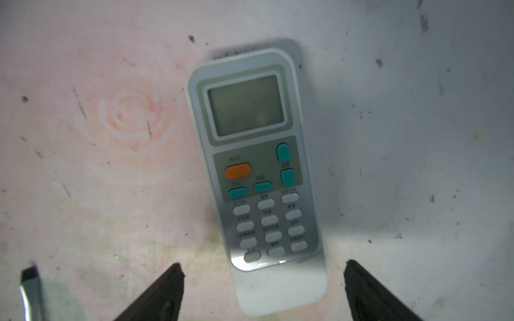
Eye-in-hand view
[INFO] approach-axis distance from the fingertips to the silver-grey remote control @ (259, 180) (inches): 1
